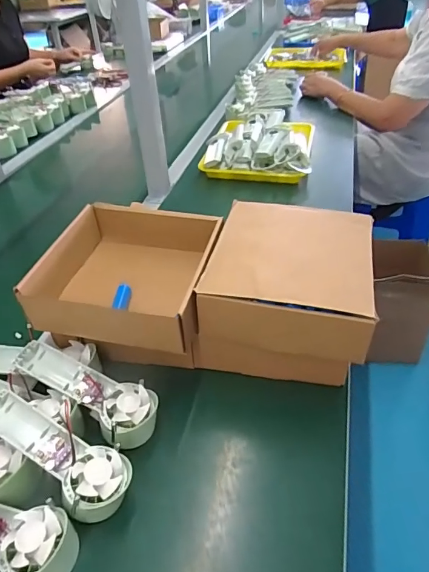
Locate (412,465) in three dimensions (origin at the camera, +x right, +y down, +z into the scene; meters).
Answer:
(0.553, 0.499, 1.182)

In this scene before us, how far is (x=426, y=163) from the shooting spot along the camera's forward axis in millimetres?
1428

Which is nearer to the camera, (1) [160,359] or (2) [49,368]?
(2) [49,368]

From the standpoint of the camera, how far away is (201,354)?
0.534 meters

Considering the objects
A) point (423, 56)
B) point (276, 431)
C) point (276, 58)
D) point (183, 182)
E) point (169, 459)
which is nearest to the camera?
point (169, 459)

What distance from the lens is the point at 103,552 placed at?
1.329 feet

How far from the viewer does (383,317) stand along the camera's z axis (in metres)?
1.397

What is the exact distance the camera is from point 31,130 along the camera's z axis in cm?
124.2

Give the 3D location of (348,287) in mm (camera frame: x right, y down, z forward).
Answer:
(143, 2, 454)

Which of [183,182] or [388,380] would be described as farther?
[388,380]

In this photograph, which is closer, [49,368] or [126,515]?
[126,515]

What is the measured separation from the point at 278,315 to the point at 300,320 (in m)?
0.024

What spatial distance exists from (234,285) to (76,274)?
246mm

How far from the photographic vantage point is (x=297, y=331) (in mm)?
451

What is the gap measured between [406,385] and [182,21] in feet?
7.392

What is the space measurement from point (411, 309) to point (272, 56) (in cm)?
127.9

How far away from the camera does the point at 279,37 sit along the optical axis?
2.210 m

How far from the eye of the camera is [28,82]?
5.226 feet

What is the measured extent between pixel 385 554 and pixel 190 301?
3.160ft

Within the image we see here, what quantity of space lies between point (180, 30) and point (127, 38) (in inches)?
75.12

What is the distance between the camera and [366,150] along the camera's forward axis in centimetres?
149.1

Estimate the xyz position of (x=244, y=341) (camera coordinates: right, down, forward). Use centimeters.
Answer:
(3.4, 6.3, 48.6)

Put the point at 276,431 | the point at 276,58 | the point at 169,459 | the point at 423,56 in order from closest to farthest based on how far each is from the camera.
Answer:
the point at 169,459
the point at 276,431
the point at 423,56
the point at 276,58
